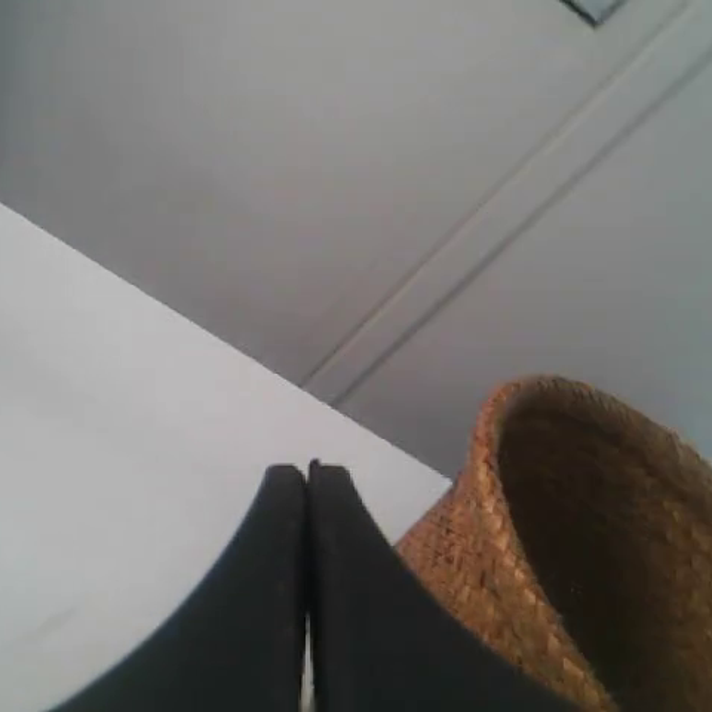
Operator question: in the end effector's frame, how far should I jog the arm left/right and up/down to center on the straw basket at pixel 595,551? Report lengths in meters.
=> Right: 0.198 m, down: 0.242 m.
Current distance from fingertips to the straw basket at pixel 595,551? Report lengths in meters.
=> About 0.437 m.
